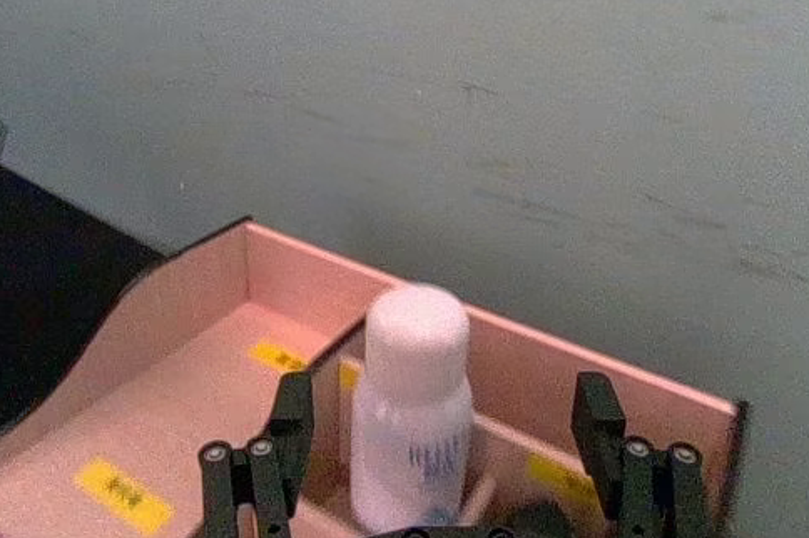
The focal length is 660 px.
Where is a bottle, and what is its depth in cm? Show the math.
Pixel: (417, 411)
Edges: (351, 408), (473, 408)
Size in pixels = 473 − 351 = 122 px
Physical size ≈ 4.4 cm
Distance from the camera = focal length × physical size ÷ size in pixels = 660 × 4.4 ÷ 122 = 23.8 cm
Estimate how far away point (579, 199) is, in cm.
35.1
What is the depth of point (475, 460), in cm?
27.6
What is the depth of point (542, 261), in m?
0.38
